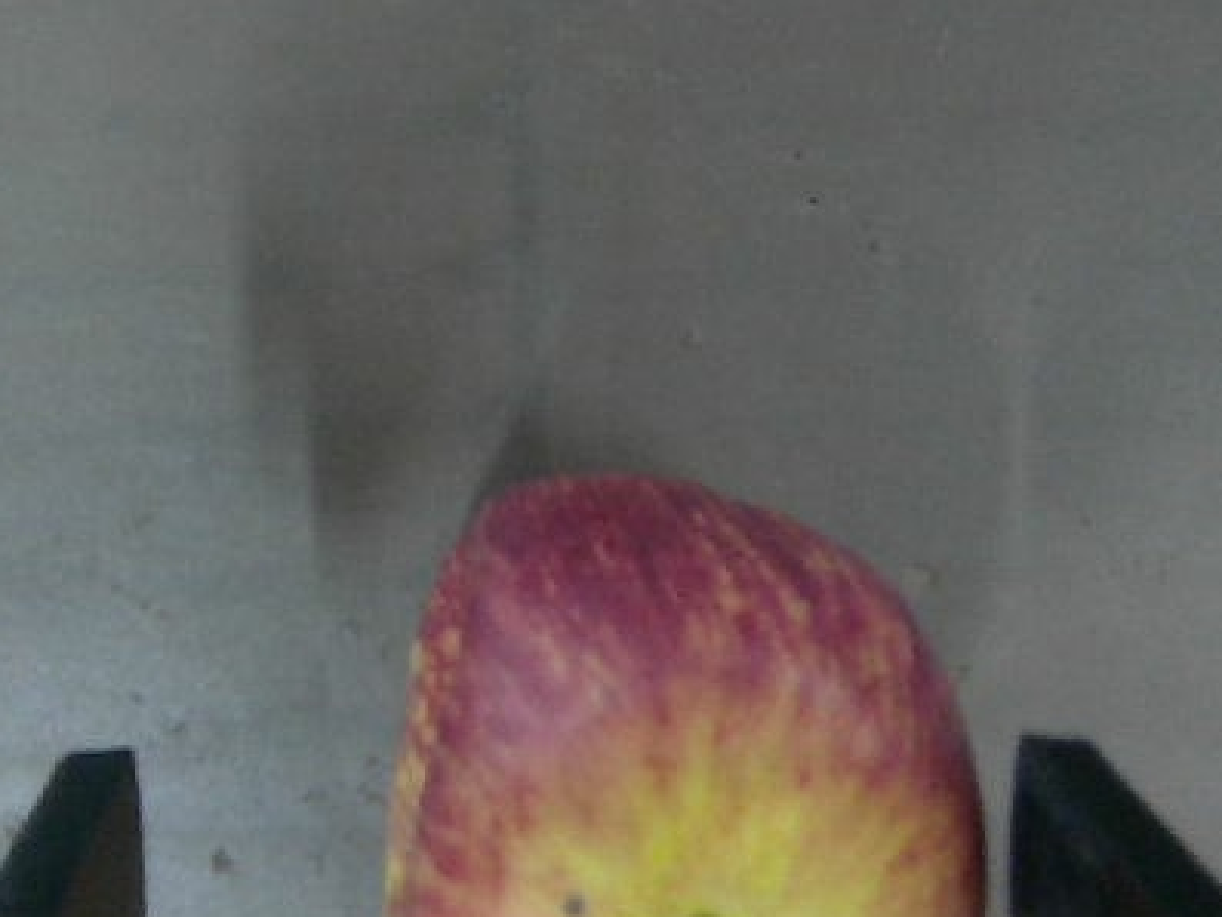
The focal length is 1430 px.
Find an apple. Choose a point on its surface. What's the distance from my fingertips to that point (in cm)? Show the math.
Where the fingertips would meet: at (568, 783), depth ≈ 16.0 cm
Apple: at (684, 780), depth ≈ 12.4 cm
Forward = object depth - fingertip depth = 12.4 - 16.0 = -3.6 cm
Right of the fingertips ≈ 0.7 cm
Down from the fingertips ≈ -1.3 cm
Distance = √(forward² + right² + down²) = √((-3.6)² + 0.7² + (-1.3)²) = 3.9 cm
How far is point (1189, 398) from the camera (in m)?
0.186
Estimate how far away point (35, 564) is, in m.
0.186
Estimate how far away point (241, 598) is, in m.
0.187
